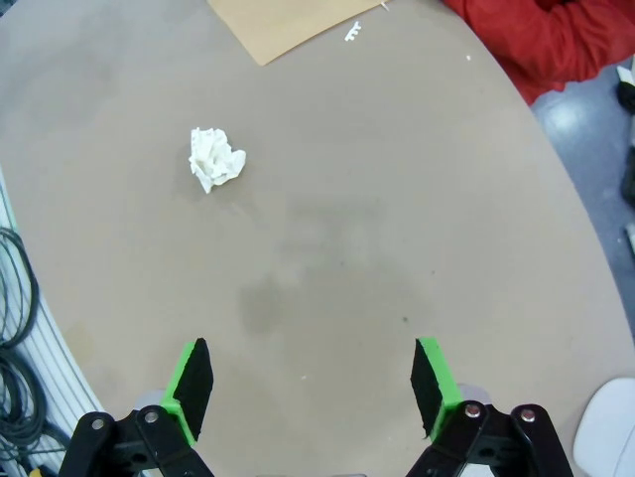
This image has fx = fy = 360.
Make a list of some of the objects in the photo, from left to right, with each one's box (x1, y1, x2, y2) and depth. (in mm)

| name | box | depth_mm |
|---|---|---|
| crumpled white paper | [190, 128, 246, 194] | 323 |
| brown paper sheet | [207, 0, 381, 66] | 345 |

